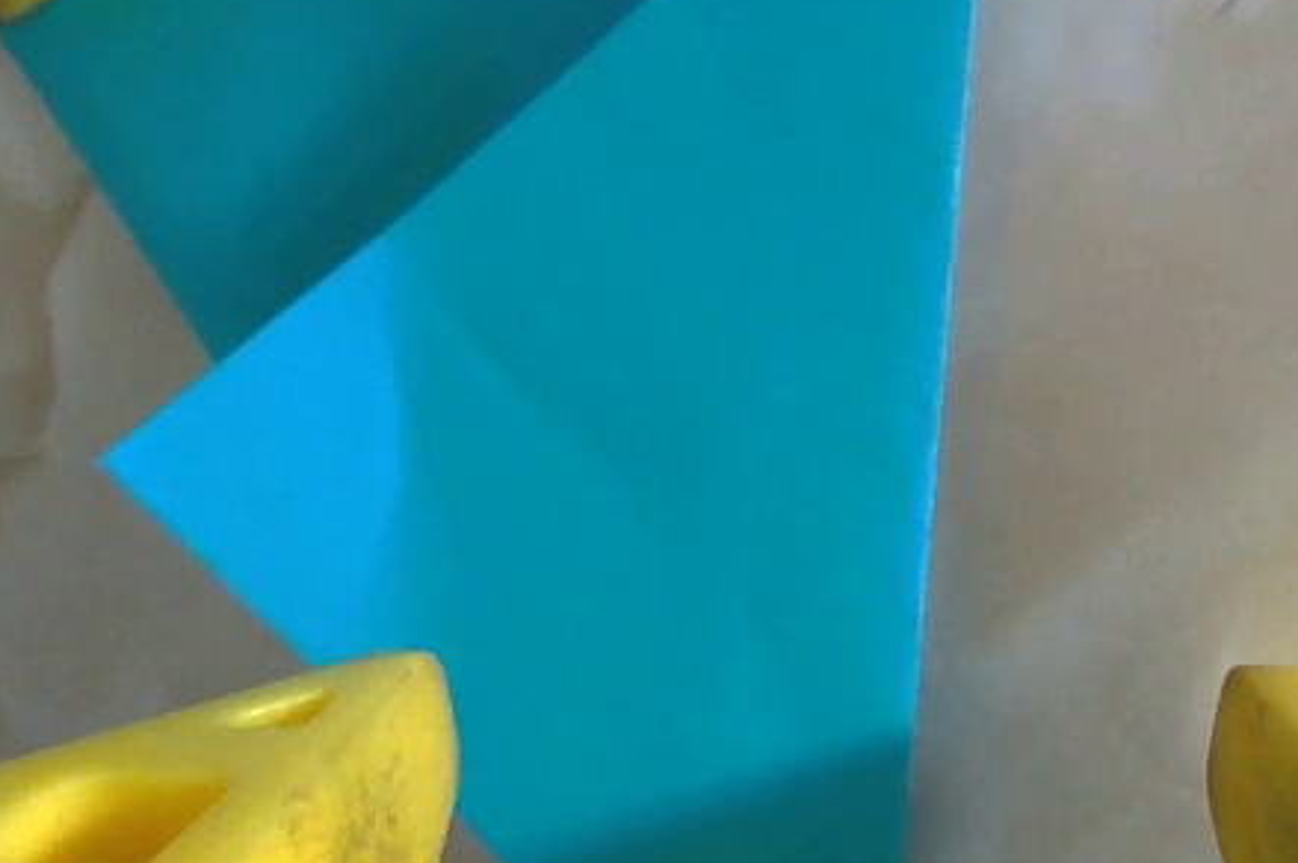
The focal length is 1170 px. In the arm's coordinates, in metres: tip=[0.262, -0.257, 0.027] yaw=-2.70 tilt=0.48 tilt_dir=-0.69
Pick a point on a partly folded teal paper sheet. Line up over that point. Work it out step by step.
Partly folded teal paper sheet: at (666, 435)
Where the gripper would land: (848, 695)
Error right in the image ≈ -0.015 m
Error up in the image ≈ 0.022 m
Image right, in the arm's axes = (cos(yaw), sin(yaw)) = (cos(-2.70), sin(-2.70)) = (-0.904, -0.427)
Image up, in the arm's axes = (-sin(yaw), cos(yaw)) = (0.427, -0.904)
Move = error right × image right + error up × image up = -0.015 × (-0.904, -0.427) + 0.022 × (0.427, -0.904) = (0.023, -0.013) m
New position = tip + move = (0.262, -0.257) + (0.023, -0.013) = (0.285, -0.270) m
Distance to move = √(0.023² + (-0.013)²) = 0.026 m
Lined up before the move (within 0.02 m)? 0.026 ≥ 0.02, so no
